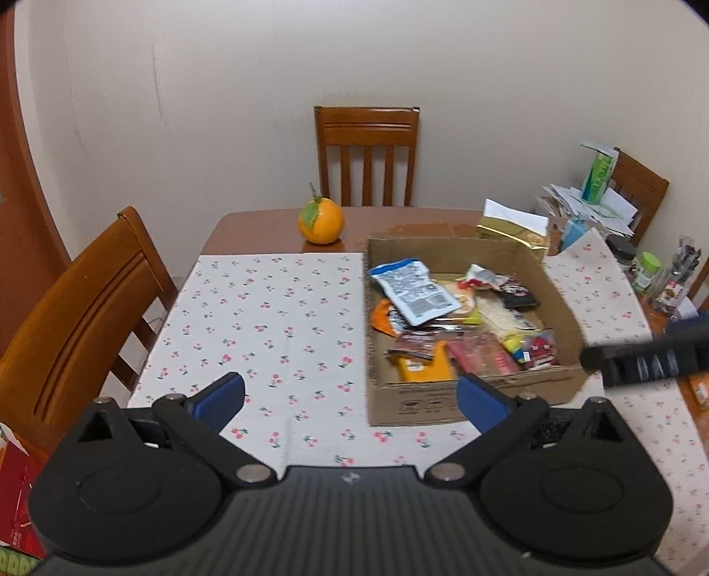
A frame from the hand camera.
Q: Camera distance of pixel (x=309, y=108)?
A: 43.2 in
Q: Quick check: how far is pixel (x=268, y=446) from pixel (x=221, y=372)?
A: 4.6 in
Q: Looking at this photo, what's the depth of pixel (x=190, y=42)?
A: 33.8 in
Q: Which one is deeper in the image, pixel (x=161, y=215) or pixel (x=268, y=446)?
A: Pixel (x=161, y=215)
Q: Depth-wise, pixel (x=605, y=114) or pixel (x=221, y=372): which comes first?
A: Pixel (x=221, y=372)
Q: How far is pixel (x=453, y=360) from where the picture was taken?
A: 14.0 in
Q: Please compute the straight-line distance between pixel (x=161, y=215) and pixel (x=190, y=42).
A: 32.3 in
